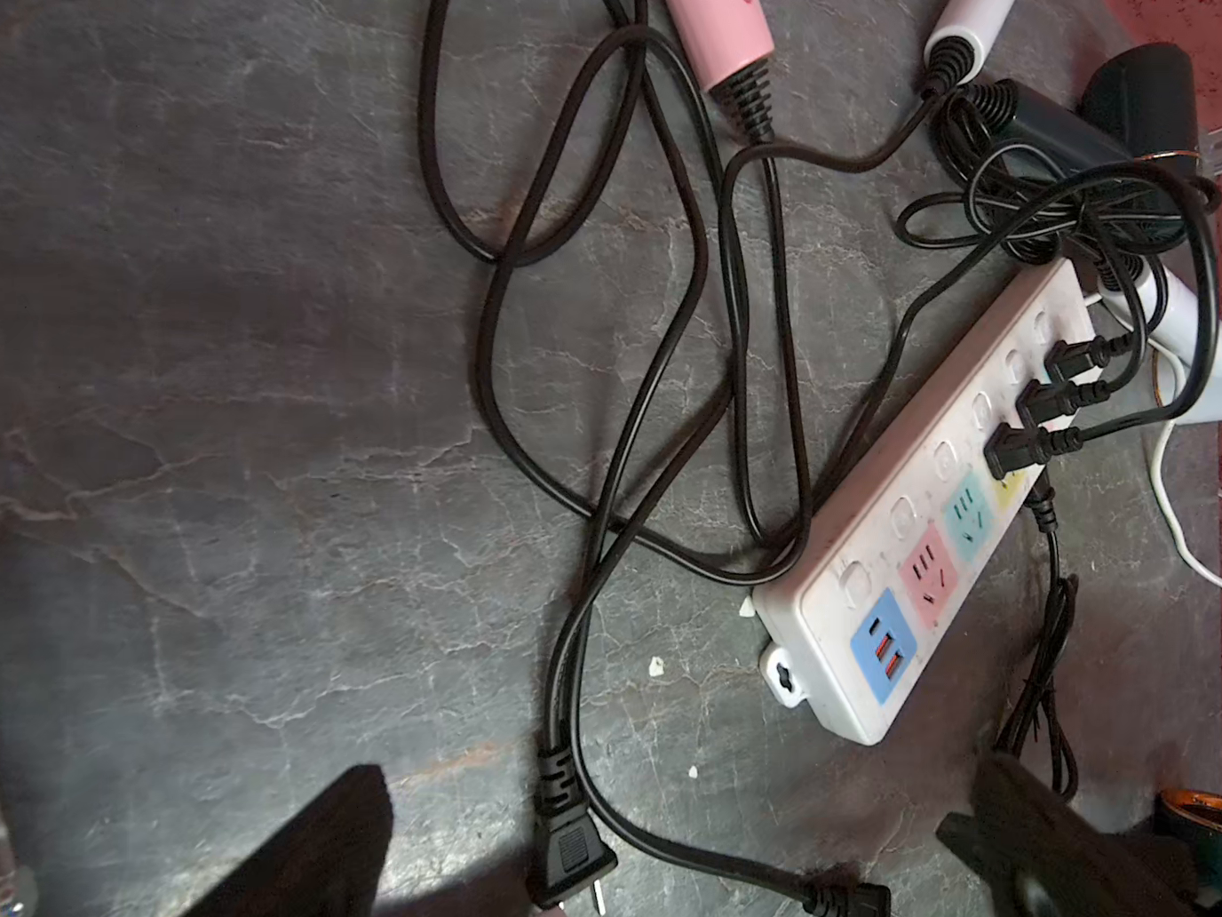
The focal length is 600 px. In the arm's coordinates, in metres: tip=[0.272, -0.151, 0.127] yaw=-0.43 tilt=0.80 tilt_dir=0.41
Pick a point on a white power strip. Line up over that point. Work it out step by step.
White power strip: pixel (914, 519)
Spot straight below the gripper: (473, 651)
Gap right in the picture ≈ 0.185 m
Gap up in the picture ≈ 0.039 m
Picture right, in the arm's axes = (cos(yaw), sin(yaw)) = (cos(-0.43), sin(-0.43)) = (0.909, -0.417)
Picture up, in the arm's axes = (-sin(yaw), cos(yaw)) = (0.417, 0.909)
Move = gap right × picture right + gap up × picture up = 0.185 × (0.909, -0.417) + 0.039 × (0.417, 0.909) = (0.184, -0.042) m
Goal = tip + move = (0.272, -0.151) + (0.184, -0.042) = (0.456, -0.193) m
Length of the move = √(0.184² + (-0.042)²) = 0.189 m
Lined up already (within 0.02 m)? 0.189 ≥ 0.02, so no
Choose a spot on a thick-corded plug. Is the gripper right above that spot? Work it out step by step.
Thick-corded plug: pixel (855, 912)
Spot straight below the gripper: (473, 651)
Gap right in the picture ≈ 0.164 m
Gap up in the picture ≈ -0.122 m
Picture right, in the arm's axes = (cos(yaw), sin(yaw)) = (cos(-0.43), sin(-0.43)) = (0.909, -0.417)
Picture up, in the arm's axes = (-sin(yaw), cos(yaw)) = (0.417, 0.909)
Move = gap right × picture right + gap up × picture up = 0.164 × (0.909, -0.417) + (-0.122) × (0.417, 0.909) = (0.098, -0.179) m
Goal = tip + move = (0.272, -0.151) + (0.098, -0.179) = (0.370, -0.330) m
Length of the move = √(0.098² + (-0.179)²) = 0.204 m
Lined up (within 0.02 m)? 0.204 ≥ 0.02, so no
